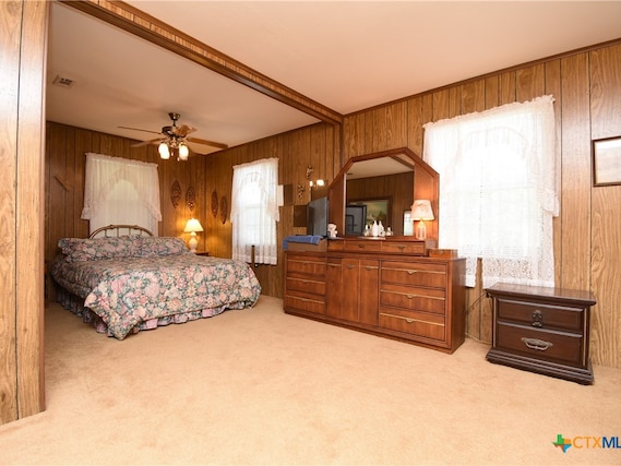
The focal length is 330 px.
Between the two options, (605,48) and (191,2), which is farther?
(605,48)

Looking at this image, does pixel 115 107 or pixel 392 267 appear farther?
pixel 115 107

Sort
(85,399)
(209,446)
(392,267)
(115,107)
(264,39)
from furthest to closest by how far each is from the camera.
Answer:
(115,107)
(392,267)
(264,39)
(85,399)
(209,446)

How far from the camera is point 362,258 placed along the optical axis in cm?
343

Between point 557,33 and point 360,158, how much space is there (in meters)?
1.99

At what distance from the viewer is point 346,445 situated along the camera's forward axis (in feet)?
5.22

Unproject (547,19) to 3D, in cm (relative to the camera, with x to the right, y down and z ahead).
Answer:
(167, -151, 241)

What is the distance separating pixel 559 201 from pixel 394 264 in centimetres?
145

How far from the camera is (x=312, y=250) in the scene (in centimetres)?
397

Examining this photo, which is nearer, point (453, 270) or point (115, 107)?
point (453, 270)

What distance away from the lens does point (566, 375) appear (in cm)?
239

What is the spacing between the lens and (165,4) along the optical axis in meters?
2.19

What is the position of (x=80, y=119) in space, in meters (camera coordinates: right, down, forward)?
(-3.17, -1.56, 4.42)

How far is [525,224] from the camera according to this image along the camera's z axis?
2.98 meters

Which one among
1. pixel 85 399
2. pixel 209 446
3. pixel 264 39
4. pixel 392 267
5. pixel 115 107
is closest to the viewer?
pixel 209 446

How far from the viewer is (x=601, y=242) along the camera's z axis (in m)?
2.71

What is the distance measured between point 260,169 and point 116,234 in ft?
8.23

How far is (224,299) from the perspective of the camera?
4.02 meters

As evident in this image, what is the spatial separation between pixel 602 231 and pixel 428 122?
1788 mm

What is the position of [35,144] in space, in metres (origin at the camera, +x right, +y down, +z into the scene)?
(-1.51, -0.48, 1.75)

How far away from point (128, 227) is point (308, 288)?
3.27m

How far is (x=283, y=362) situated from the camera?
2.56 m

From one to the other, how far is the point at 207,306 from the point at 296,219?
1.78m
